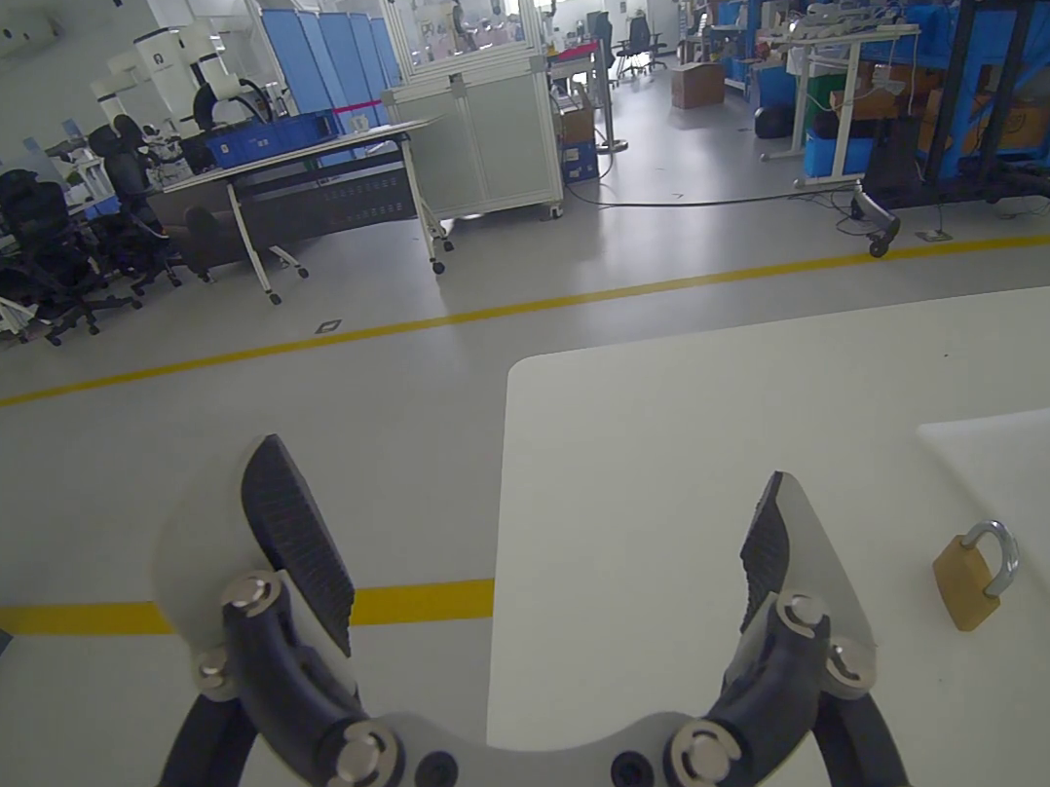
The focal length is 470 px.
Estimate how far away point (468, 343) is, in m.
1.909
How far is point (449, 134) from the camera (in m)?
2.557
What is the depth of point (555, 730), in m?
0.256
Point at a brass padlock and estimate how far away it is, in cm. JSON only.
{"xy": [963, 576], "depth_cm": 24.6}
